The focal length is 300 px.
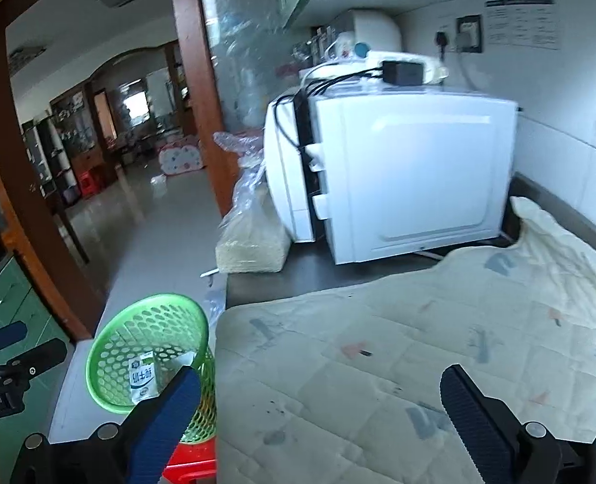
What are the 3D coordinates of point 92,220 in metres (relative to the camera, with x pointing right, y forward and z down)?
(-2.632, 3.237, -0.366)

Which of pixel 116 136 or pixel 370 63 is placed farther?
pixel 116 136

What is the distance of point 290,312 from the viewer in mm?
388

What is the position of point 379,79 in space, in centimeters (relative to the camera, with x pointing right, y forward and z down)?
(12.9, 44.1, -27.6)

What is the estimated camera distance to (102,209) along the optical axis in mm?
3544

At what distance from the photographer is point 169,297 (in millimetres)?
568

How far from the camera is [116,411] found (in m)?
0.35

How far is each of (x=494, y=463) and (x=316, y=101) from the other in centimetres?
35.6

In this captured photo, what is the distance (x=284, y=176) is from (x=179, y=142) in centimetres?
417.0

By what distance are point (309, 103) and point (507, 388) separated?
0.43m

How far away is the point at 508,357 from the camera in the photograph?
0.874ft

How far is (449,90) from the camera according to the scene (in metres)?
0.36

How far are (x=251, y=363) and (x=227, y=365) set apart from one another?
0.03 m

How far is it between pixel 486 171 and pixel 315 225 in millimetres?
292

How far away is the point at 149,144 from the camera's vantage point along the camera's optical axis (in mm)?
5367

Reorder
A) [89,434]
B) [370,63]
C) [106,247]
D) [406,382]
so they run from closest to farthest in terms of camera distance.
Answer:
[406,382]
[370,63]
[89,434]
[106,247]

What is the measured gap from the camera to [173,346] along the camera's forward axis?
620 millimetres

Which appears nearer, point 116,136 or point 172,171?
point 172,171

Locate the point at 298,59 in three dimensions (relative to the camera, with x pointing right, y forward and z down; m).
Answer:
(-0.013, 1.060, -0.741)

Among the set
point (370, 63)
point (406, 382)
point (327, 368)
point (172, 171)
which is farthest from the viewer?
point (172, 171)

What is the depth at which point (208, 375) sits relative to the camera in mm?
474

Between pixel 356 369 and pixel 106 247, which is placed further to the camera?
pixel 106 247

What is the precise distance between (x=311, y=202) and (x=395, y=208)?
0.14m
